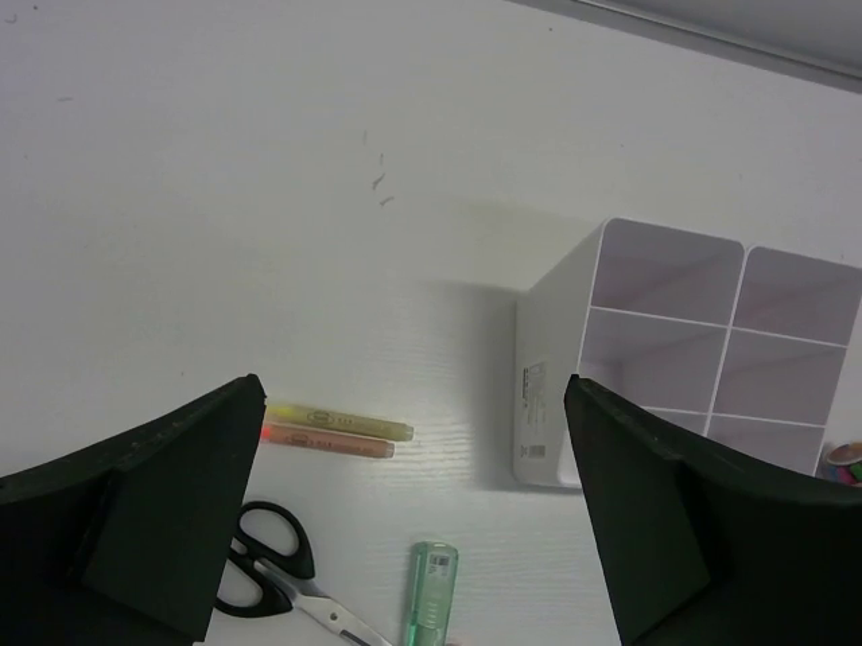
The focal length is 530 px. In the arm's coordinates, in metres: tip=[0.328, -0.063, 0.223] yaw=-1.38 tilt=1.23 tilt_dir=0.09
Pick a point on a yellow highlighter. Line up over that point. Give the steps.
Yellow highlighter: pixel (291, 413)
Spot straight below the gripper: (334, 459)
Offset right in the picture ≈ -0.030 m
Offset up in the picture ≈ 0.028 m
Picture right, in the arm's axes = (cos(yaw), sin(yaw)) = (cos(-1.38), sin(-1.38)) = (0.190, -0.982)
Picture up, in the arm's axes = (-sin(yaw), cos(yaw)) = (0.982, 0.190)
Move = offset right × picture right + offset up × picture up = -0.030 × (0.190, -0.982) + 0.028 × (0.982, 0.190) = (0.022, 0.035) m
New position = tip + move = (0.328, -0.063) + (0.022, 0.035) = (0.350, -0.028) m
Distance to move = √(0.022² + 0.035²) = 0.041 m
Lined up to begin with (within 0.02 m)? 0.041 ≥ 0.02, so no
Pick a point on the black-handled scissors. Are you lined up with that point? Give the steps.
Black-handled scissors: pixel (283, 578)
Spot straight below the gripper: (334, 459)
Offset right in the picture ≈ -0.027 m
Offset up in the picture ≈ -0.070 m
Picture right, in the arm's axes = (cos(yaw), sin(yaw)) = (cos(-1.38), sin(-1.38)) = (0.190, -0.982)
Picture up, in the arm's axes = (-sin(yaw), cos(yaw)) = (0.982, 0.190)
Move = offset right × picture right + offset up × picture up = -0.027 × (0.190, -0.982) + (-0.070) × (0.982, 0.190) = (-0.074, 0.013) m
New position = tip + move = (0.328, -0.063) + (-0.074, 0.013) = (0.254, -0.050) m
Distance to move = √((-0.074)² + 0.013²) = 0.075 m
Lined up (within 0.02 m)? 0.075 ≥ 0.02, so no
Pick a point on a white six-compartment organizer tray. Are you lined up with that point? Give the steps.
White six-compartment organizer tray: pixel (722, 337)
Spot straight below the gripper: (334, 459)
Offset right in the picture ≈ 0.217 m
Offset up in the picture ≈ 0.066 m
Picture right, in the arm's axes = (cos(yaw), sin(yaw)) = (cos(-1.38), sin(-1.38)) = (0.190, -0.982)
Picture up, in the arm's axes = (-sin(yaw), cos(yaw)) = (0.982, 0.190)
Move = offset right × picture right + offset up × picture up = 0.217 × (0.190, -0.982) + 0.066 × (0.982, 0.190) = (0.106, -0.201) m
New position = tip + move = (0.328, -0.063) + (0.106, -0.201) = (0.434, -0.264) m
Distance to move = √(0.106² + (-0.201)²) = 0.227 m
Lined up (within 0.02 m)? 0.227 ≥ 0.02, so no
